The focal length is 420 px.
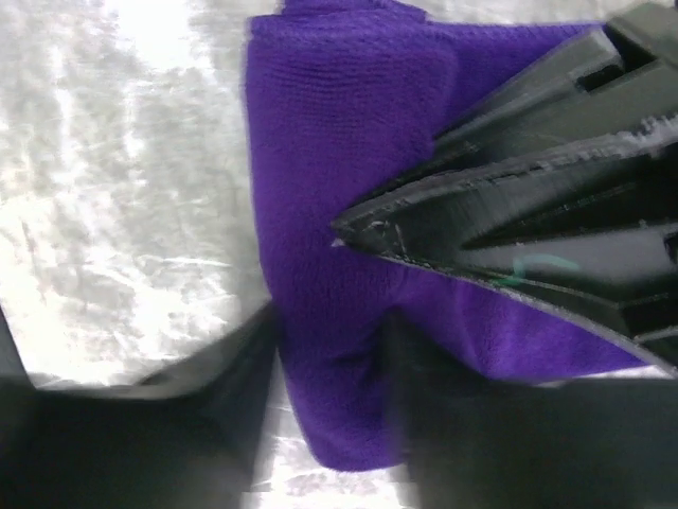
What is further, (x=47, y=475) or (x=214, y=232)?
(x=214, y=232)

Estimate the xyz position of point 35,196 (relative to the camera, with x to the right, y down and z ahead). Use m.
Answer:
(-0.100, -0.018, 0.132)

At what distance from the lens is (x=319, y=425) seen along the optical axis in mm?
140

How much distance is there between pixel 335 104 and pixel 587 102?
0.179ft

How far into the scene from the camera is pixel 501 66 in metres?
0.114

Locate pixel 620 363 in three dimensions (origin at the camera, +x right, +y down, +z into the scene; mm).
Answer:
(126, 51, 190)

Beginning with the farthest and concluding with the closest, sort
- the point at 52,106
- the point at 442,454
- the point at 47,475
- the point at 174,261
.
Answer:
1. the point at 174,261
2. the point at 52,106
3. the point at 442,454
4. the point at 47,475

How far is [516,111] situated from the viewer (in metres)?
0.100

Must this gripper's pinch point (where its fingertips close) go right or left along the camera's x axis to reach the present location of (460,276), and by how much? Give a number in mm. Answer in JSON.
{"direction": "right", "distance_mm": 37}

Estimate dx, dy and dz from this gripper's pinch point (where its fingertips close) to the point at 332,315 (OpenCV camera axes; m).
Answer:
(0.001, 0.001, -0.023)

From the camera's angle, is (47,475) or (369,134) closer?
(47,475)

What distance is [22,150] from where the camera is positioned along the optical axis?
4.96 inches

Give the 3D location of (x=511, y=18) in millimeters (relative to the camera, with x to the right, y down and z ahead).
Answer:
(54, -78, 137)

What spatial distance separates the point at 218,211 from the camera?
0.145 m

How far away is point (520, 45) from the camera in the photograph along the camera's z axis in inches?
4.47

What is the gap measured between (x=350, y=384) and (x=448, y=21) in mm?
121

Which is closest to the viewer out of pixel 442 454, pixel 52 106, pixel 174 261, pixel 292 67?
pixel 442 454

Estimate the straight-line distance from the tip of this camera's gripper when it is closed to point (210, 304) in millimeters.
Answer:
48

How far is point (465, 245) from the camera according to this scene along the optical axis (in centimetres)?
10.9

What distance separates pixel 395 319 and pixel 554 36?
9.1 centimetres

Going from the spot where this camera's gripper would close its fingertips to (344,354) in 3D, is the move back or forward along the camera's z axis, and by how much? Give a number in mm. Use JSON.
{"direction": "back", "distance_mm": 18}

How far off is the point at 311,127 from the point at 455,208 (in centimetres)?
4.1

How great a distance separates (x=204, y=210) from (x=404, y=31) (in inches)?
3.39

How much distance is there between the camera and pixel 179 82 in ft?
0.416

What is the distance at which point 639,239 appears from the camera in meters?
0.092

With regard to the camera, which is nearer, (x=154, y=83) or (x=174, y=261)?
(x=154, y=83)

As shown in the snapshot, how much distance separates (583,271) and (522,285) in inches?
0.59
